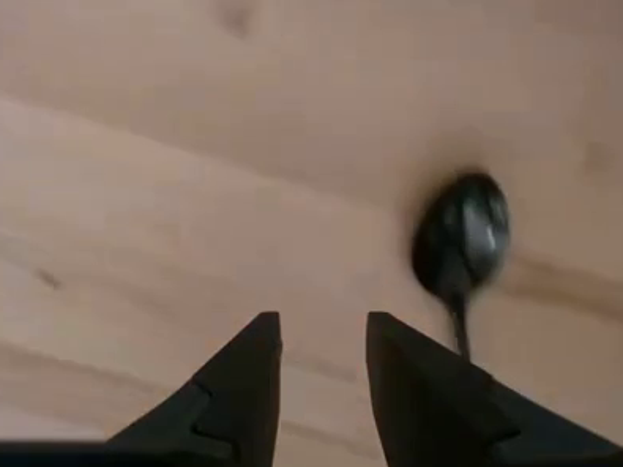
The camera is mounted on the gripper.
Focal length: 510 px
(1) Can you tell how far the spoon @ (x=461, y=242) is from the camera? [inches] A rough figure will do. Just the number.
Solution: 7
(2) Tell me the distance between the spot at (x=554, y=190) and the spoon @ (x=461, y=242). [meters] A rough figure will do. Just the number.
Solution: 0.05
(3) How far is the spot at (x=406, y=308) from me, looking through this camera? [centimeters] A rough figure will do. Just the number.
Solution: 21
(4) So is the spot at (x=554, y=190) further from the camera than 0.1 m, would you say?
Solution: Yep.
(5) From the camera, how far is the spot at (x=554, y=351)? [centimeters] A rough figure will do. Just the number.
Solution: 22
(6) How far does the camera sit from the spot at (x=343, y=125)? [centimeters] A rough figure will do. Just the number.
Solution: 20
